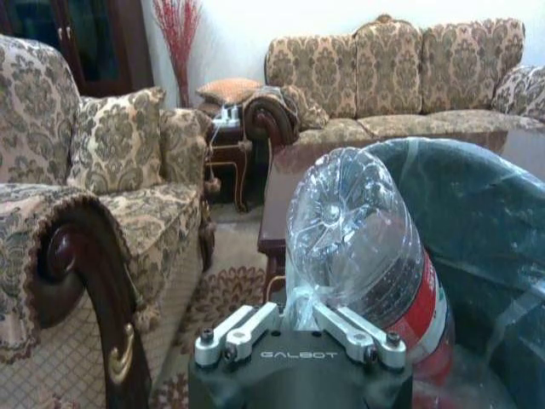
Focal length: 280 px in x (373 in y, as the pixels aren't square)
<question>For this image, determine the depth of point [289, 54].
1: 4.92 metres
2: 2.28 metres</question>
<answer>2</answer>
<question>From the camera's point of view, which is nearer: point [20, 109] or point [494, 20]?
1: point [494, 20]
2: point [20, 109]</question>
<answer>2</answer>
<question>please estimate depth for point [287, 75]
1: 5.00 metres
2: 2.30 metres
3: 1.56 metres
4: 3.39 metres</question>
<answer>2</answer>
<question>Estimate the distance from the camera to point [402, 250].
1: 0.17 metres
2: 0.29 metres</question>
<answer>1</answer>
